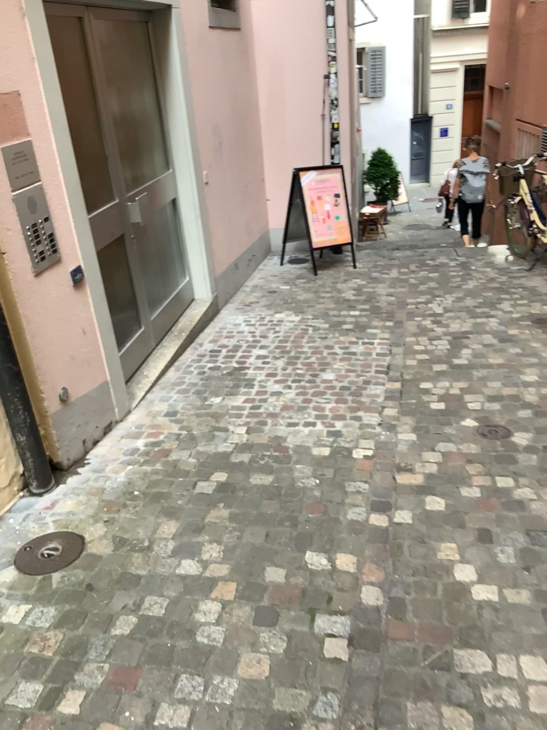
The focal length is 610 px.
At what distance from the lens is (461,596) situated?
6.70 feet

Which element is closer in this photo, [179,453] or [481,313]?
[179,453]

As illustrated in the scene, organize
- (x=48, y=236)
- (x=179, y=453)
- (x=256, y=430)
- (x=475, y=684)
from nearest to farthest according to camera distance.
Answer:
(x=475, y=684), (x=48, y=236), (x=179, y=453), (x=256, y=430)

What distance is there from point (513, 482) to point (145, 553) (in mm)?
1585

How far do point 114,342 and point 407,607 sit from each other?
2.55m

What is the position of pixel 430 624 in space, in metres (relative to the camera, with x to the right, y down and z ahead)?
(0.50, 0.85, 1.93)

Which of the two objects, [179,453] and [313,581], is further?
[179,453]

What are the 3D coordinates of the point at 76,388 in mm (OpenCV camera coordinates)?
(-1003, 158, 3135)

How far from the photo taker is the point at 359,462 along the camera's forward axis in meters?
2.94

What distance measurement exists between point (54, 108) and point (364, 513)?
2303 mm

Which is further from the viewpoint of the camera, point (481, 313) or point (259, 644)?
point (481, 313)

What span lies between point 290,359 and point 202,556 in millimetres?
2240

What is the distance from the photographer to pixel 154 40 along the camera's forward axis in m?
4.69

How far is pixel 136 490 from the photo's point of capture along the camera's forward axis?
278 centimetres

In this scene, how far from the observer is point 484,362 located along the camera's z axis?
4039 millimetres

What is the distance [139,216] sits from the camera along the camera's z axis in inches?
173

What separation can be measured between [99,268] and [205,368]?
102cm

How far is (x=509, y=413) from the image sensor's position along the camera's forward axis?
10.9ft

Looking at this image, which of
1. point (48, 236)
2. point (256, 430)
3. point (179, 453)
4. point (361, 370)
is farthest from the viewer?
point (361, 370)

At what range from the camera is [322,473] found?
2.86m

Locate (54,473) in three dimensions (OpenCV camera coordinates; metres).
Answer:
(-1.04, 0.55, 2.90)

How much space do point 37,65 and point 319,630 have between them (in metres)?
2.53

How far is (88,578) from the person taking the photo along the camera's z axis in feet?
7.21
